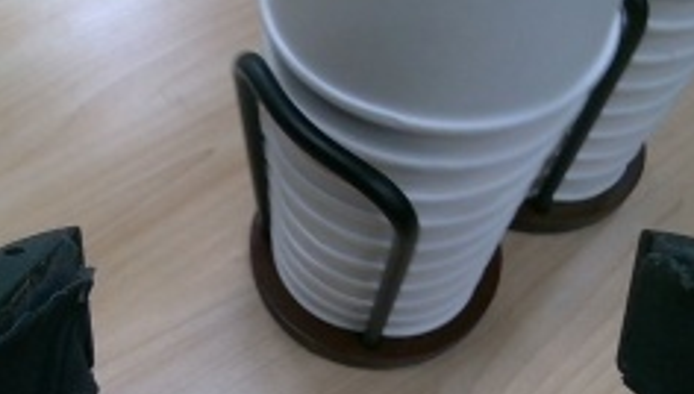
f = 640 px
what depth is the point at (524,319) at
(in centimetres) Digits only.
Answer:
27.3
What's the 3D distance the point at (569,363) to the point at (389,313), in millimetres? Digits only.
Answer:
95
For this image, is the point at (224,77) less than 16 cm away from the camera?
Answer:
no
